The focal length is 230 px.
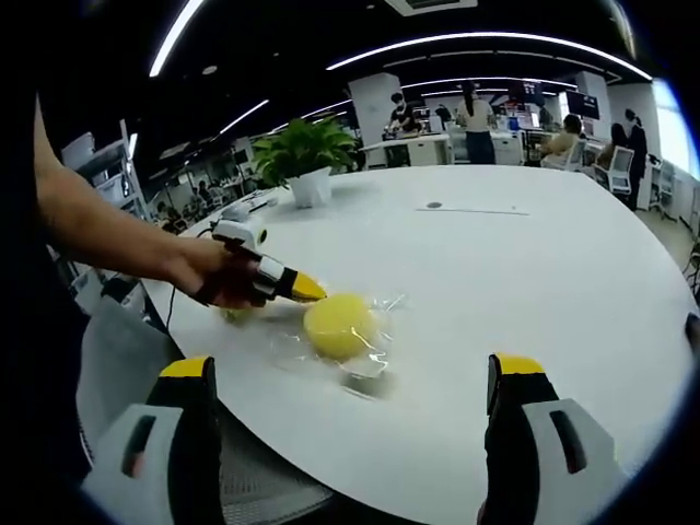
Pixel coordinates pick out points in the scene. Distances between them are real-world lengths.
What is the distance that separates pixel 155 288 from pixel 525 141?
406.5 cm

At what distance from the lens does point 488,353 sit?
0.643ft

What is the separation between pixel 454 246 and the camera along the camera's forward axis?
383mm

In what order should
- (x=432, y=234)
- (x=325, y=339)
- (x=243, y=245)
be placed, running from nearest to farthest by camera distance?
(x=325, y=339) < (x=243, y=245) < (x=432, y=234)

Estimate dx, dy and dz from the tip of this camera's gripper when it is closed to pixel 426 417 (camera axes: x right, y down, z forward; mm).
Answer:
(55, 86, 35)

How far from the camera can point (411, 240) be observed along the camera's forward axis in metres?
0.440

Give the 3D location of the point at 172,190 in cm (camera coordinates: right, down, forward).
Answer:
(-481.5, -182.8, 459.8)

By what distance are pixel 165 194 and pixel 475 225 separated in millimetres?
6868

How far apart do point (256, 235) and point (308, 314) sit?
14.1 cm

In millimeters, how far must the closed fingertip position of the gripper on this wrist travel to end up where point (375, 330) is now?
120

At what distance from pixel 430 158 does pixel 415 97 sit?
12.327 feet

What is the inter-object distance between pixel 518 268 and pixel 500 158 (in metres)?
2.898

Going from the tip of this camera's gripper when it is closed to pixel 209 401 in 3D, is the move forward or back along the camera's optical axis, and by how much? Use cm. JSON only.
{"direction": "back", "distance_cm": 6.2}

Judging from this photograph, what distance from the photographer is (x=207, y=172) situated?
5000mm

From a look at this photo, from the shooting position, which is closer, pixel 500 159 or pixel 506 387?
pixel 506 387

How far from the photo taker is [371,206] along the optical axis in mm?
669

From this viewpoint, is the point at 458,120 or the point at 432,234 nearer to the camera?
the point at 432,234

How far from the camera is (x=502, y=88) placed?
12.468 feet

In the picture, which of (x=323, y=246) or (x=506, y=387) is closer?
(x=506, y=387)

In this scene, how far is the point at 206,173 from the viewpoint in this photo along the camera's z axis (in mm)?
4990

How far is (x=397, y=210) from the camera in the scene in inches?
23.26

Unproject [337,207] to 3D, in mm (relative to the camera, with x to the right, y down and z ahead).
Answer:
(-47, -170, 743)

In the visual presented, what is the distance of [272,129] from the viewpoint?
16.849 ft

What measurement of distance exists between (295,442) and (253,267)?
0.709ft

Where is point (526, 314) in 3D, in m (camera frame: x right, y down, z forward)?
(0.213, 0.068, 0.215)

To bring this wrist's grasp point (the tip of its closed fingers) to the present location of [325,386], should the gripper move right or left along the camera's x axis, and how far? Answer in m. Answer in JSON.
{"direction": "left", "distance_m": 0.039}

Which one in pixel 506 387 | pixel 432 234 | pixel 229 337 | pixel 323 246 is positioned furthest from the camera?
pixel 323 246
